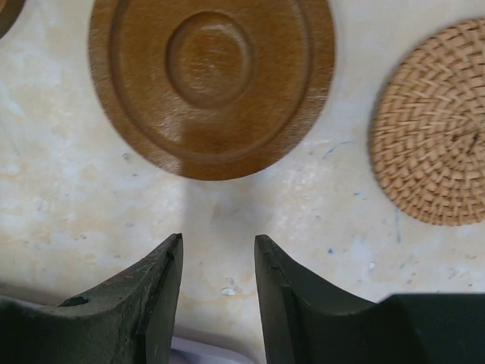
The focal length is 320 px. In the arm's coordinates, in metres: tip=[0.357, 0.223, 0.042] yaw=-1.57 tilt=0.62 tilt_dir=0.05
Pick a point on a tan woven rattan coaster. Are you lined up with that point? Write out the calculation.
Tan woven rattan coaster: pixel (428, 133)
Spot straight below the gripper: (220, 221)
Gap right in the picture ≈ 0.101 m
Gap up in the picture ≈ 0.049 m
Picture right, in the arm's axes = (cos(yaw), sin(yaw)) = (cos(-1.57), sin(-1.57)) = (0.001, -1.000)
Picture up, in the arm's axes = (-sin(yaw), cos(yaw)) = (1.000, 0.001)
Move = gap right × picture right + gap up × picture up = 0.101 × (0.001, -1.000) + 0.049 × (1.000, 0.001) = (0.049, -0.101) m
Target = tip + move = (0.357, 0.223) + (0.049, -0.101) = (0.406, 0.122) m
Distance to move = √(0.049² + (-0.101)²) = 0.112 m
Lined up (within 0.02 m)? 0.112 ≥ 0.02, so no
